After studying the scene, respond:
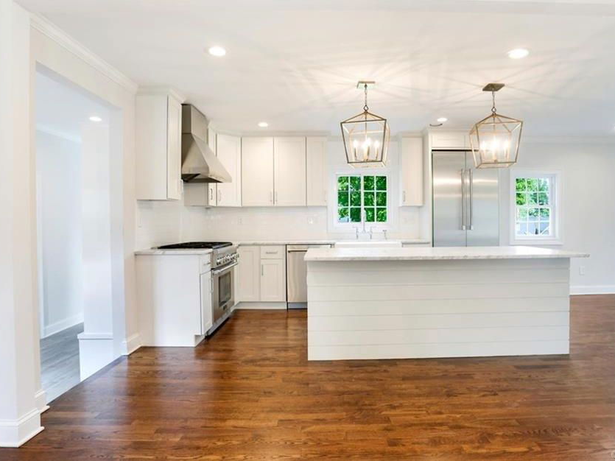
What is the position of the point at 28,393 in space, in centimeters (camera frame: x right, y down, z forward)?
(-155, 91, 226)

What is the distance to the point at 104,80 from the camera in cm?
329

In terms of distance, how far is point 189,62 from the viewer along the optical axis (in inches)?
124

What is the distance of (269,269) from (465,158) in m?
3.11

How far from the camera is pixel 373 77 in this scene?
341 cm

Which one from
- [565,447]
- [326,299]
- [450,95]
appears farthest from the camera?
[450,95]

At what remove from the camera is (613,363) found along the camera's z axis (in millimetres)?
3012

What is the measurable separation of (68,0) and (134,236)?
215 cm

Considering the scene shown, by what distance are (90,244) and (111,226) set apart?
1.24ft

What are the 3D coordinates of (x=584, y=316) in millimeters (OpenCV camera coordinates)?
(3351, 1038, 4467)

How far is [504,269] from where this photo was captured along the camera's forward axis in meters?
3.26

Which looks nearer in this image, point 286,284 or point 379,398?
point 379,398

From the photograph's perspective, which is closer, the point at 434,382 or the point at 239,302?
the point at 434,382

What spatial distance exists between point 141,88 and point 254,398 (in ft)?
9.82

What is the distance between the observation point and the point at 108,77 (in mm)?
3335

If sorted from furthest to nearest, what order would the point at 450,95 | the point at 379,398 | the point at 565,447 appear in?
the point at 450,95 > the point at 379,398 > the point at 565,447

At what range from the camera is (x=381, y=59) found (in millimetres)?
3022

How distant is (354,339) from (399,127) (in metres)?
3.15

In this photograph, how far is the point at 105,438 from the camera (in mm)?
2202

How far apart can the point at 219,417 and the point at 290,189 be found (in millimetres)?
3651

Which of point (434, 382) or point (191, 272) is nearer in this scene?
point (434, 382)

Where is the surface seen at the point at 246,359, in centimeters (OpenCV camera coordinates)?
(-52, 112, 339)

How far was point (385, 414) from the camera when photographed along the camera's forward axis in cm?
231
